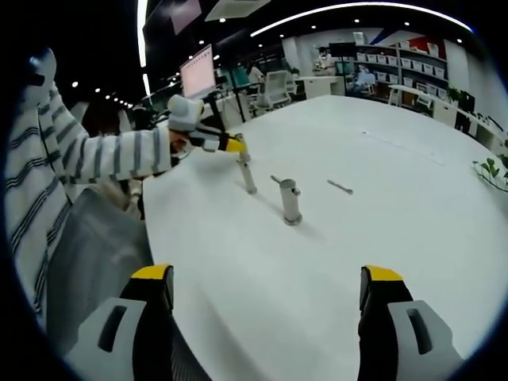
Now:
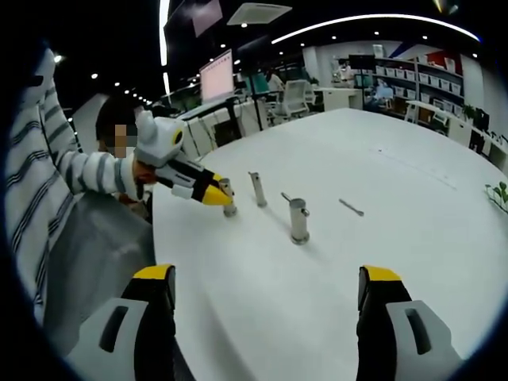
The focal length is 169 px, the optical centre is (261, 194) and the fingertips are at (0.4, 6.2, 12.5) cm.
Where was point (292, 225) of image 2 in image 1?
[284, 207]
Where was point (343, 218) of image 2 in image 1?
[333, 196]
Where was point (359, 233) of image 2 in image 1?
[349, 212]
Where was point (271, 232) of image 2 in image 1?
[263, 217]
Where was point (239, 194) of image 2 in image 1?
[229, 183]
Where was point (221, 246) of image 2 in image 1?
[215, 234]
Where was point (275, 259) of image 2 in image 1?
[270, 241]
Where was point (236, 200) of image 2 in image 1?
[226, 189]
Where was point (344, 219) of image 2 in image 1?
[333, 198]
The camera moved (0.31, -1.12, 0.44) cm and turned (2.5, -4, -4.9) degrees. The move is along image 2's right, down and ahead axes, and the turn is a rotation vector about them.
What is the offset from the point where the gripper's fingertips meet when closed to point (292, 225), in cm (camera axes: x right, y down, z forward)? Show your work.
Match in image 1: (284, 207)
Lens distortion: small
With the camera's turn undone = (284, 207) rotated by (-2.5, 4, 4.9) degrees = (295, 217)
Shift in y = 217 - 225 = -8 px, too small to triangulate
Depth by eye ≈ 20.8 cm
Right of the camera = (x - centre x) × depth / focal length = (292 - 261) × 20.8 / 169 = 3.8 cm
Down from the camera = (y - centre y) × depth / focal length = (225 - 194) × 20.8 / 169 = 3.8 cm
Offset = (right, down, depth) - fingertips = (3.8, 3.8, 20.8) - (0.4, 6.2, 12.5) = (3.4, -2.4, 8.3) cm
Between the fingers? no
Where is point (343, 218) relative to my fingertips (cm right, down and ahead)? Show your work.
Match in image 1: (333, 196)
Lens distortion: small
With the camera's turn undone = (333, 196) rotated by (-2.5, 4, 4.9) degrees = (347, 210)
Shift in y = 210 - 218 = -8 px, too small to triangulate
Depth by eye ≈ 23.6 cm
Right of the camera ≈ 12.5 cm
Down from the camera ≈ 3.7 cm
Offset = (right, down, depth) - fingertips = (12.5, 3.7, 23.6) - (0.4, 6.2, 12.5) = (12.1, -2.5, 11.1) cm
Between the fingers? no
